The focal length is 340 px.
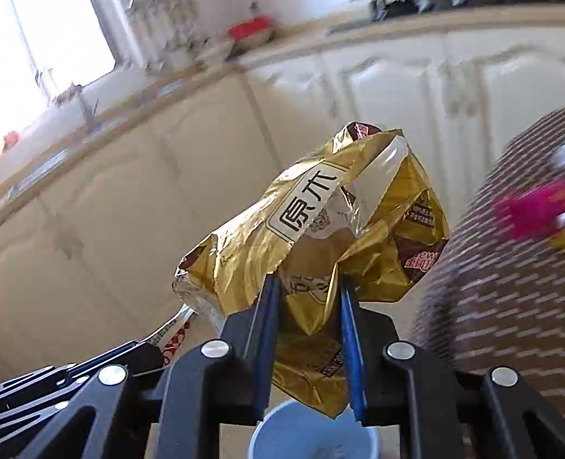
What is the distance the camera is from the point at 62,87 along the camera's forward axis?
3.829ft

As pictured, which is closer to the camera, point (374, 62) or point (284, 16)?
point (374, 62)

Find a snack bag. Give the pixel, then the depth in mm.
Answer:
[322, 241], 128 mm

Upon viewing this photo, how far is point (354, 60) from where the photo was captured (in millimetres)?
863

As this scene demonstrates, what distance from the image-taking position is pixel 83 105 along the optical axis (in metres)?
1.21

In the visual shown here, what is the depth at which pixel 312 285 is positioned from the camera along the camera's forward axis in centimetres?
12.4

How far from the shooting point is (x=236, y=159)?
130.0cm

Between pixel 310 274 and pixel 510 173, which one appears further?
pixel 510 173

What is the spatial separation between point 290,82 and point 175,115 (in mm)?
414

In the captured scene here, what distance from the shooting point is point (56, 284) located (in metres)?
0.91

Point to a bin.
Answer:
(315,457)

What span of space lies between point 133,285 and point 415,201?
1149 mm

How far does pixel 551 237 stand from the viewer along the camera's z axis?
167mm

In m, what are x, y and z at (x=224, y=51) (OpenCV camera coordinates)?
(-0.300, -0.875, 1.515)

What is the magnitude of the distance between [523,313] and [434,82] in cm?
76.9

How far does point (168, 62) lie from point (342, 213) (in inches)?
69.18

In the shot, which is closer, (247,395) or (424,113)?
(247,395)

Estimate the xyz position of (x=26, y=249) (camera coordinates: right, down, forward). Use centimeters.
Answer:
(-78.8, 8.2, 83.2)

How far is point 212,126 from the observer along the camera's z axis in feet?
3.94
